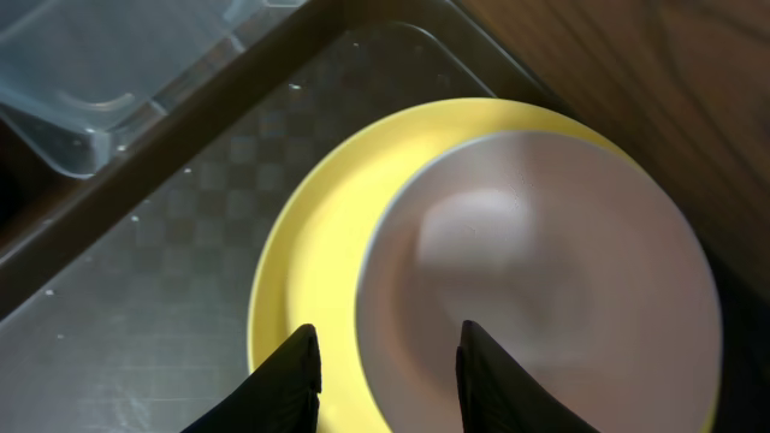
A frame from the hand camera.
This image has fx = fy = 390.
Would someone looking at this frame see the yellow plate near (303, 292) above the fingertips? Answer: Yes
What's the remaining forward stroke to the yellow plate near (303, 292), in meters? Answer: 0.062 m
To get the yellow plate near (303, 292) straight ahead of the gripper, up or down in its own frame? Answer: Down
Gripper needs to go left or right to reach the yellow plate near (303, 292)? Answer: Left
